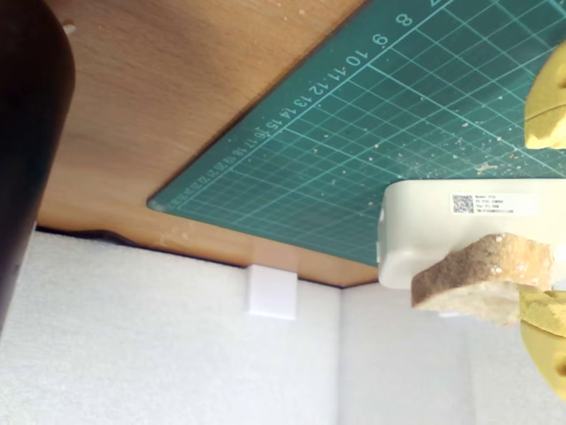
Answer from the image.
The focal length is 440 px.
From the viewpoint of this photo, pixel (206, 51) is two hundred twenty-three millimetres away.
Between pixel (405, 357) and pixel (425, 108), the one closer to the camera is pixel (425, 108).
In this image, the depth of pixel (87, 241) is roughly five hundred five millimetres.
In this image, the depth of pixel (546, 158) is roughly two hundred ninety-three millimetres.
In terms of distance to the camera, between pixel (470, 66) and pixel (487, 359) the larger belongs to pixel (487, 359).
